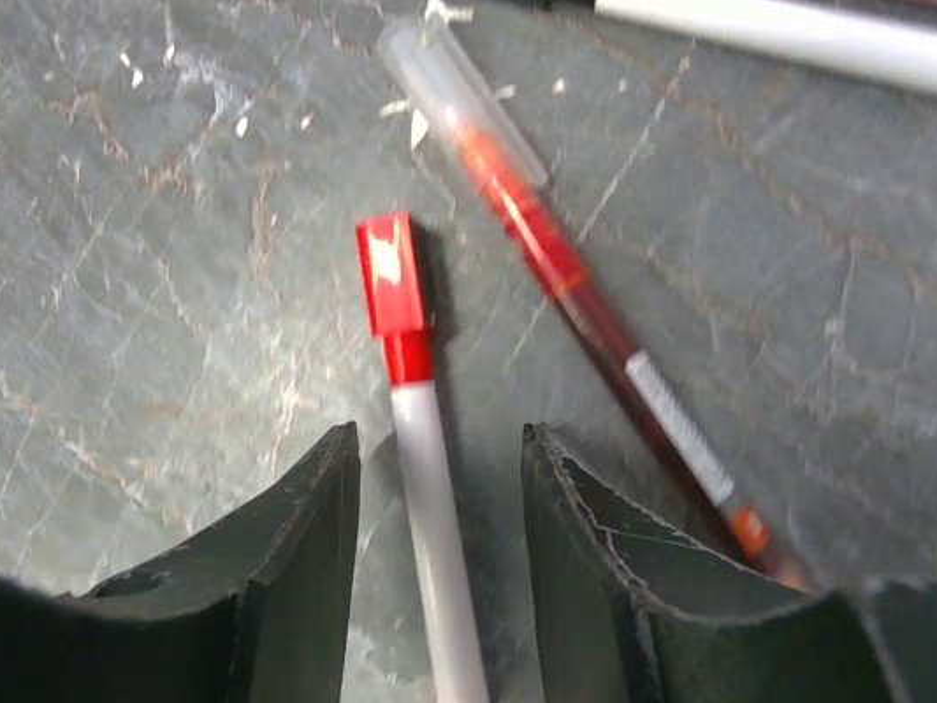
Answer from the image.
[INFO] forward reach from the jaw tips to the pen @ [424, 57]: 7 centimetres
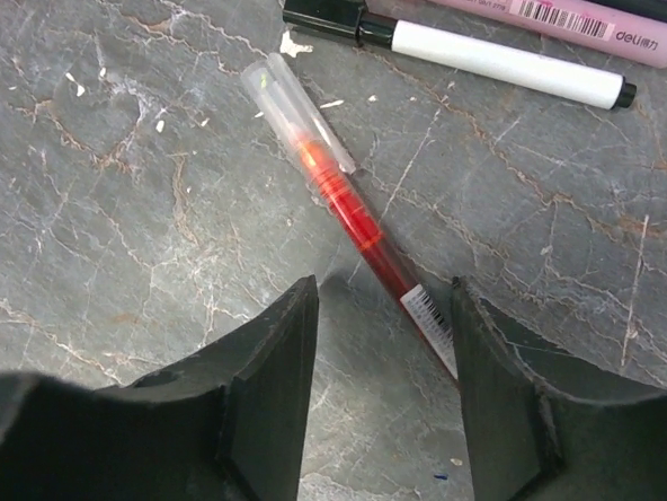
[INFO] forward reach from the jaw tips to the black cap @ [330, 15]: 6 centimetres
